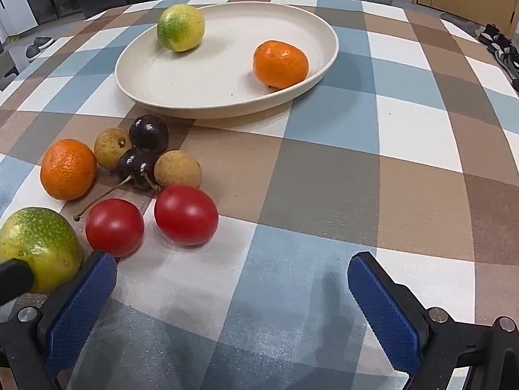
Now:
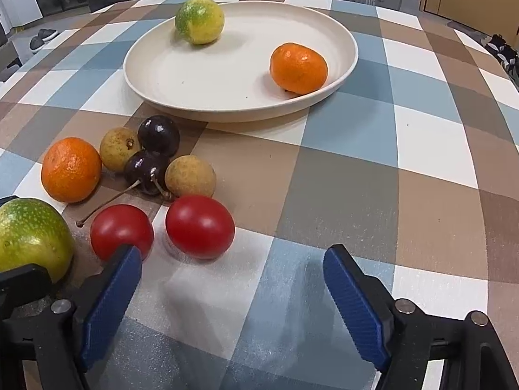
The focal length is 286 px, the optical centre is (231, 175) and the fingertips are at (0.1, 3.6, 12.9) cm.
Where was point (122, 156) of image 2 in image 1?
[115, 154]
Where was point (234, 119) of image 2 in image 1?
[219, 115]
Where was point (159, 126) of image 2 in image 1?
[148, 125]
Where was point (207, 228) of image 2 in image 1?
[193, 216]
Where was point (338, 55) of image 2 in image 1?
[320, 49]
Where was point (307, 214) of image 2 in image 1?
[290, 201]
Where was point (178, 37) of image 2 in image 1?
[160, 45]
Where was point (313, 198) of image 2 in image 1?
[295, 186]
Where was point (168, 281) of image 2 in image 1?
[159, 268]
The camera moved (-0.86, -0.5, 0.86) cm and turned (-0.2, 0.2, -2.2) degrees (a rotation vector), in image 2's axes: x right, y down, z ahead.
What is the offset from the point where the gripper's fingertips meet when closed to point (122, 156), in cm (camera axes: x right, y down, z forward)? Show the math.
Same point in image 1: (115, 154)
Lens distortion: small
Corrected for the turn = (115, 154) rotated by (0.2, -0.2, 2.2) degrees = (115, 149)
Parallax in x = 115 - 122 = -7 px, too small to triangulate
Depth ≈ 15.0 cm
Right of the camera ≈ -6.0 cm
Down from the camera ≈ -1.1 cm
From the fingertips = (right, down, depth) - fingertips = (-6.0, -1.1, 15.0) - (0.1, 3.6, 12.9) = (-6.1, -4.7, 2.1) cm
Between the fingers? no
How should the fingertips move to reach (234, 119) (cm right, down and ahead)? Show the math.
Same point in image 1: (219, 115)
Lens distortion: small
Corrected for the turn = (219, 115) rotated by (0.2, -0.2, 2.2) degrees = (220, 114)
Parallax in x = 220 - 234 = -14 px
Pixels from centre = 220 - 231 = -11 px
Depth = (focal length · move right - pixels from centre · move ahead) / parallax = (286 · (-0.86) - (-11) · 0.86) / (-14) = (-245.96 - (-9.46)) / (-14) = -236.5 / (-14) = 16.9 cm
Right of the camera = (x - centre x) · depth / focal length = (234 - 231) · 16.9 / 286 = 0.2 cm
Down from the camera = (y - centre y) · depth / focal length = (119 - 175) · 16.9 / 286 = -3.3 cm
From the fingertips = (right, down, depth) - fingertips = (0.2, -3.3, 16.9) - (0.1, 3.6, 12.9) = (0.1, -6.9, 4.0) cm
Between the fingers? no
